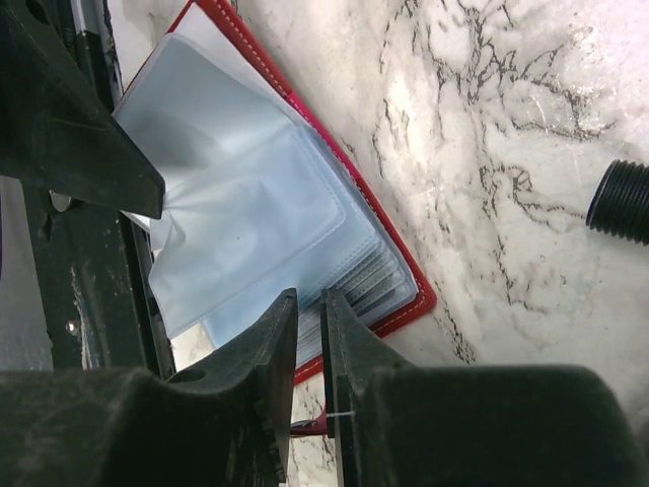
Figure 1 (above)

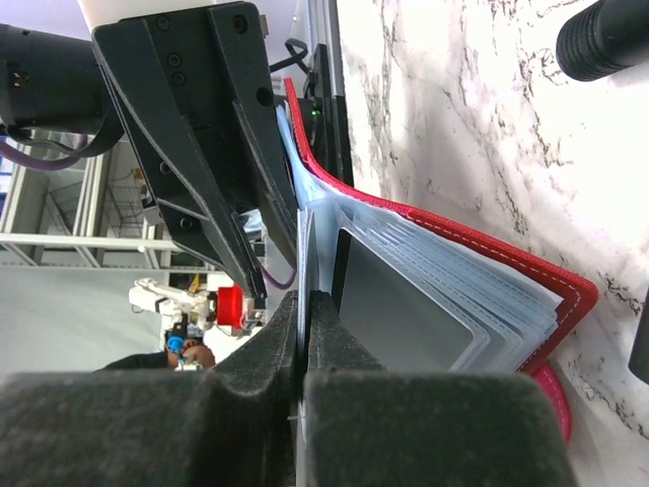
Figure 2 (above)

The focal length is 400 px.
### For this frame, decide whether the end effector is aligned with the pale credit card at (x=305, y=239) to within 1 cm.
no

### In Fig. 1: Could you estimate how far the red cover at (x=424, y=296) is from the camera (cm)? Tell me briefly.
Around 14.8 cm.

